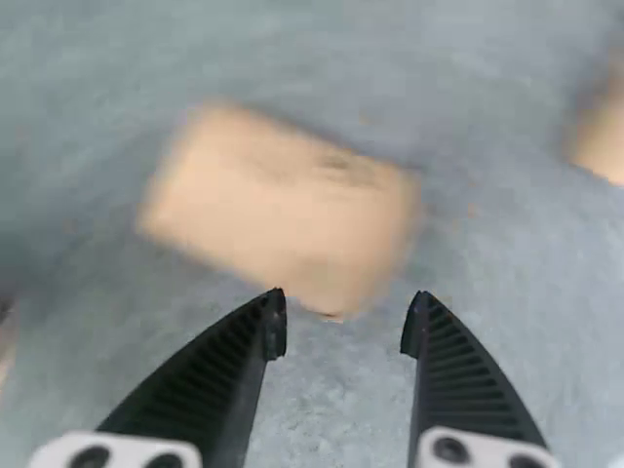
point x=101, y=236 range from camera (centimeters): 20
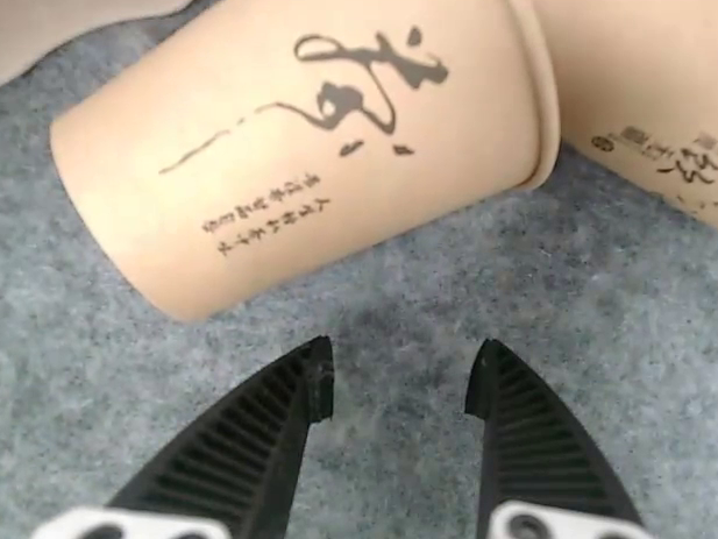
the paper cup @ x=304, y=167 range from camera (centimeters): 9
